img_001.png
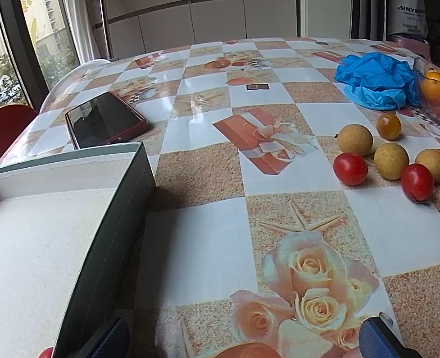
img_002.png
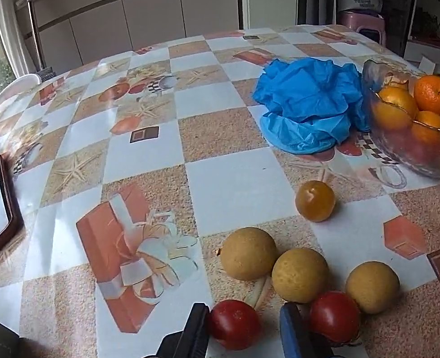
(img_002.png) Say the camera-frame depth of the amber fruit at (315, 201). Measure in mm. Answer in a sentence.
In camera coordinates, the amber fruit at (315, 201) has a depth of 144 mm.
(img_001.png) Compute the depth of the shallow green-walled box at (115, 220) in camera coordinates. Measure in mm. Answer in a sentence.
The shallow green-walled box at (115, 220) sits 132 mm from the camera.
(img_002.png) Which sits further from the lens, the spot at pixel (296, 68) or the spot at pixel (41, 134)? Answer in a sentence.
Of the spot at pixel (41, 134) and the spot at pixel (296, 68), the more distant from the viewpoint is the spot at pixel (41, 134).
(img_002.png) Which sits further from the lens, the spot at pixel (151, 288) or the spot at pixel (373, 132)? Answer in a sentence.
Comparing the spot at pixel (151, 288) and the spot at pixel (373, 132), the more distant object is the spot at pixel (373, 132).
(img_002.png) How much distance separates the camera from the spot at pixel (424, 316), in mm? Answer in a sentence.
The camera is separated from the spot at pixel (424, 316) by 102 mm.
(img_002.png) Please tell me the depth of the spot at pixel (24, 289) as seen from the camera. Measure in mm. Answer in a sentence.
The spot at pixel (24, 289) lies at roughly 140 mm from the camera.
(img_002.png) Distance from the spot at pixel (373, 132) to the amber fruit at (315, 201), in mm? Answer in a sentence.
Going straight from the amber fruit at (315, 201) to the spot at pixel (373, 132) covers 98 mm.
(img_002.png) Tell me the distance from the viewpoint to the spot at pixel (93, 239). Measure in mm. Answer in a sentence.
The spot at pixel (93, 239) appears at a camera distance of 161 mm.
